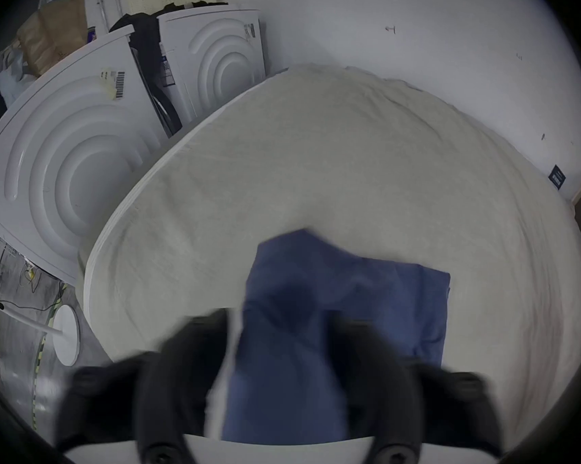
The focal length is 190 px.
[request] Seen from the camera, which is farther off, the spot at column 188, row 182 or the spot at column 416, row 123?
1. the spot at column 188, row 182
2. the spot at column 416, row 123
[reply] 2
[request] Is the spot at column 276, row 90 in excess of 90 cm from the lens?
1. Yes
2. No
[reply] 2
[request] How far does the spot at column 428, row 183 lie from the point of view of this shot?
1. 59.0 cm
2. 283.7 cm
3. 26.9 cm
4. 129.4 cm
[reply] 3
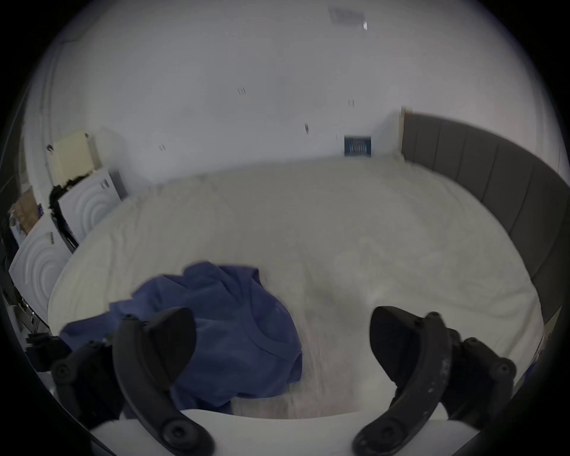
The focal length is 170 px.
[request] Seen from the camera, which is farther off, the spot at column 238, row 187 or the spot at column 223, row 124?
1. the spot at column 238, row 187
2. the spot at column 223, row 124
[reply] 2
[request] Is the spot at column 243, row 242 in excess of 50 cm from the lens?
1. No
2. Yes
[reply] 1
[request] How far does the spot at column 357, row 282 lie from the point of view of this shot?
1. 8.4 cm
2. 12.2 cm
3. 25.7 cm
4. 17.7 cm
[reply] 3
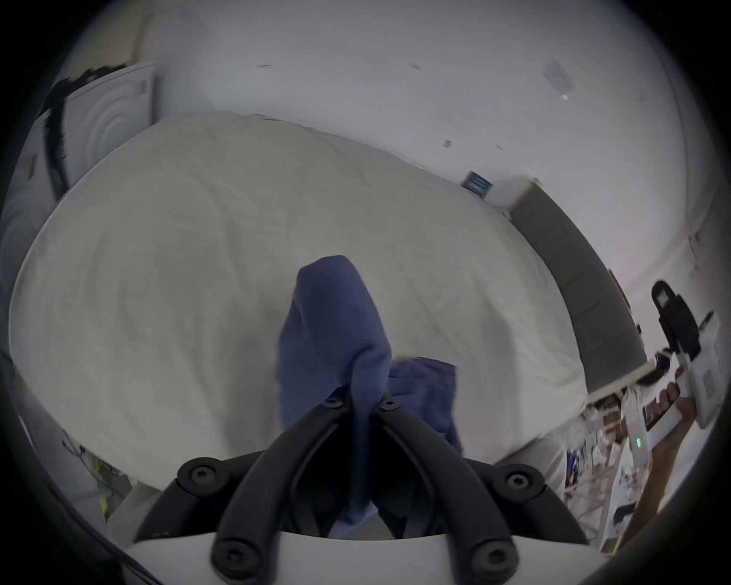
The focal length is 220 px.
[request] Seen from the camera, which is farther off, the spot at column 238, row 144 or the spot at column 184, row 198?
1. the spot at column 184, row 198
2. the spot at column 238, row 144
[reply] 2
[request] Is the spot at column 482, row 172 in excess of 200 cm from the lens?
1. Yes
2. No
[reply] 2
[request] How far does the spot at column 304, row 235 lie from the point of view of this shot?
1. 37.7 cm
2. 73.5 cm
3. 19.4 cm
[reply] 1
